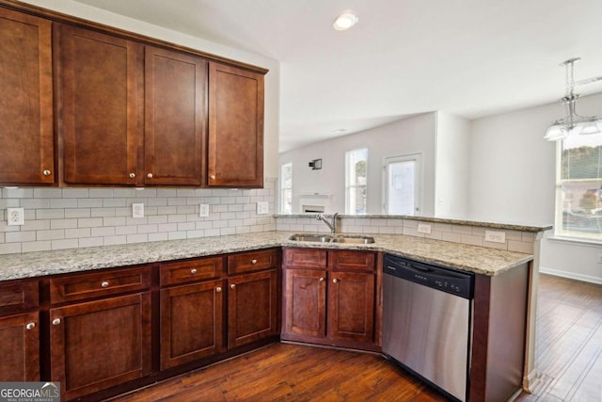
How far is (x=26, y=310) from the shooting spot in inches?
57.8

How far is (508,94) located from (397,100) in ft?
4.82

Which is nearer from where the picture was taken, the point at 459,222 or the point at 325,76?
the point at 459,222

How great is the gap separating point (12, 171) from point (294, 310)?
2066 mm

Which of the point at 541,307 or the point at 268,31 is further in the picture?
the point at 541,307

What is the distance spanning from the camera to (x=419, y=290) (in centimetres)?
186

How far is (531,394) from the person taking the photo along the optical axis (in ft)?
5.97

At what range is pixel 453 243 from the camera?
2283mm

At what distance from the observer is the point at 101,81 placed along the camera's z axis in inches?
71.8

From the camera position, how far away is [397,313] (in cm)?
203

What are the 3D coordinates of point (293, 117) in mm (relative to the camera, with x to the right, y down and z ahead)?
(-144, -1511, 5055)

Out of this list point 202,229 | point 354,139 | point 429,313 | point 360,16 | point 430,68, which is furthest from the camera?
point 354,139

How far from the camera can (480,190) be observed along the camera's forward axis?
16.8ft

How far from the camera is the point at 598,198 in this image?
3.86 metres

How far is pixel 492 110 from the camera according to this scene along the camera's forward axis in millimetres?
4633

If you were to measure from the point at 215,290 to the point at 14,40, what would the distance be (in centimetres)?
191

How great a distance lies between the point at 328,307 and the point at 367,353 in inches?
18.8

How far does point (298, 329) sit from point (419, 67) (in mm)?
2902

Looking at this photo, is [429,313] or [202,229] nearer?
[429,313]

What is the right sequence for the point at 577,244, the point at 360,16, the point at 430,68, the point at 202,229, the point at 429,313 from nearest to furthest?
the point at 429,313
the point at 360,16
the point at 202,229
the point at 430,68
the point at 577,244

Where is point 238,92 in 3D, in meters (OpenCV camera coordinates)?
(-0.52, -0.91, 2.35)

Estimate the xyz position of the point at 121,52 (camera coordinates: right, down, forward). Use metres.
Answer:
(-1.20, -1.00, 1.88)

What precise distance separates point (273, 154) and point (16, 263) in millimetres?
2026
